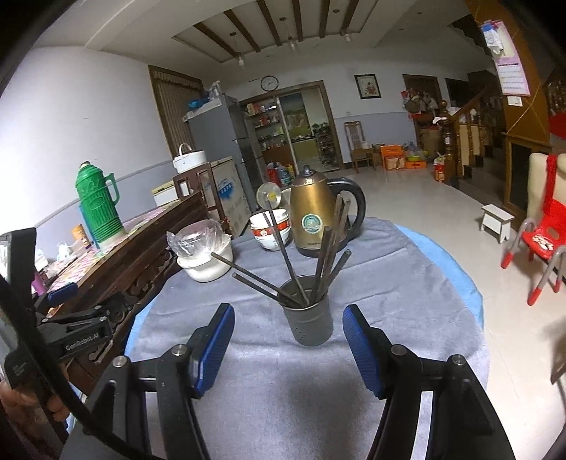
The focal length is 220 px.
the point at <300, 165> z distance from camera: 15.8 feet
closer to camera (the point at <220, 191> vs the point at <248, 173>): the point at <220, 191>
depth at the point at <276, 153>: 14.3 feet
